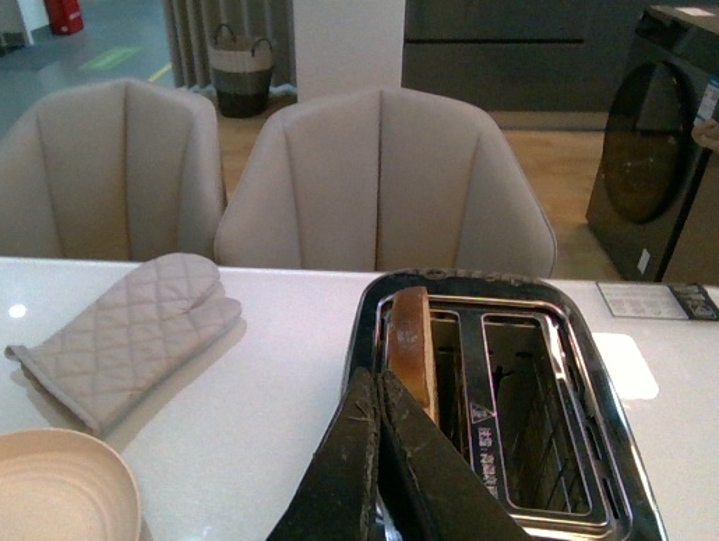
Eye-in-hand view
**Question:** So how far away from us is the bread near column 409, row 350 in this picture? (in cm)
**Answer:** about 30.1 cm

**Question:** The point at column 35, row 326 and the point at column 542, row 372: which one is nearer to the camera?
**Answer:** the point at column 542, row 372

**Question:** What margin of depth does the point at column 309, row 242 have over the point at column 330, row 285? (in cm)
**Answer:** about 15.5 cm

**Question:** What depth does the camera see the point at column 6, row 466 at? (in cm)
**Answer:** about 46.3 cm

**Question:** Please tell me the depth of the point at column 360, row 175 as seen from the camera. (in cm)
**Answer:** about 87.8 cm

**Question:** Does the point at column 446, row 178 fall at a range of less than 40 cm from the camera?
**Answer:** no

